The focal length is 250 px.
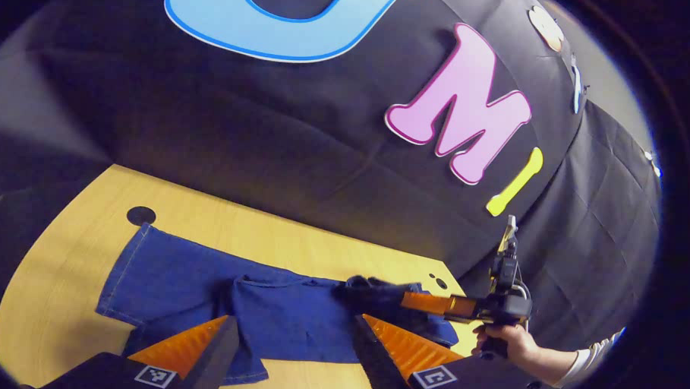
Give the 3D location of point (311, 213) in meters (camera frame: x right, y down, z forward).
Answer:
(-0.073, 0.048, 0.528)

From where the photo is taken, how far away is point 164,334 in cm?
17.3

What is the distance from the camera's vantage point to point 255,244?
1.324 feet

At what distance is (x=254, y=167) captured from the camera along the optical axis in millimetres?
416

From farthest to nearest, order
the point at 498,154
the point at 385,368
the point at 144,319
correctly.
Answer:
the point at 498,154 → the point at 144,319 → the point at 385,368

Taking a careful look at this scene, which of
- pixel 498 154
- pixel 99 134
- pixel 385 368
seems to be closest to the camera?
pixel 385 368

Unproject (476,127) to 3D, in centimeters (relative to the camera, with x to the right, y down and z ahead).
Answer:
(28.5, -16.3, 44.7)

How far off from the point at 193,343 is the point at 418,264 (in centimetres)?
73.4

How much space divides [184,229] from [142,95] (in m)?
0.278

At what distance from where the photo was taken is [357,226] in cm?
58.5

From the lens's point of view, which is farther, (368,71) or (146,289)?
(368,71)

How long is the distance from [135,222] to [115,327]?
0.195 metres

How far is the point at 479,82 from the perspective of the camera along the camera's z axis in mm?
378

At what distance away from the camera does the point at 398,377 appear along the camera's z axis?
7.3cm

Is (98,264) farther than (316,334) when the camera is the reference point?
No

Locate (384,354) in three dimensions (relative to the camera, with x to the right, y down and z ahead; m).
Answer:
(0.024, 0.086, 0.093)

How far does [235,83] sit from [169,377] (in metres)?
0.392

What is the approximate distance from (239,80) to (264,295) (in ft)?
1.232

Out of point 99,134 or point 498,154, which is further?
point 498,154

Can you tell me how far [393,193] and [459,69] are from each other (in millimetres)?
331

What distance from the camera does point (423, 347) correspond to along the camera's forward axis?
97 mm

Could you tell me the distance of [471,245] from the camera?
791 mm

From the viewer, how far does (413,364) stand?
0.081 meters
